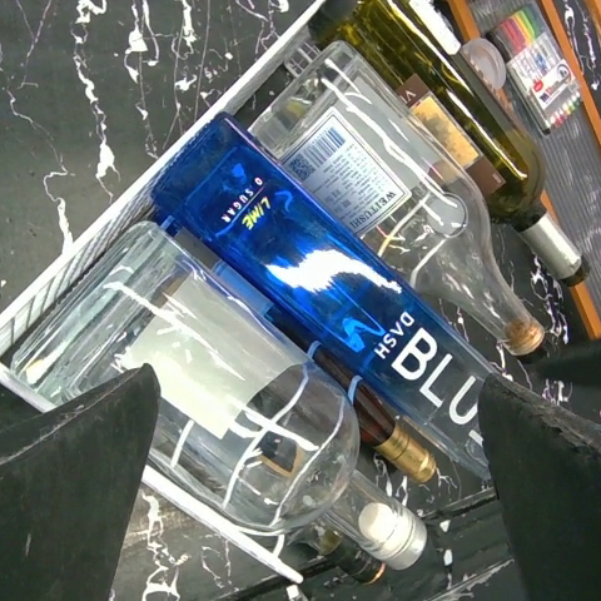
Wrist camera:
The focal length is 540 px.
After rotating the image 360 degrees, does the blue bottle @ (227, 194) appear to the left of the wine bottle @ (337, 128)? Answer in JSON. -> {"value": "yes"}
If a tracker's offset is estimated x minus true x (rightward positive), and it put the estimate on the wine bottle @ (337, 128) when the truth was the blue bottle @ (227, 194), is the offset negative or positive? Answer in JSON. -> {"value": "positive"}
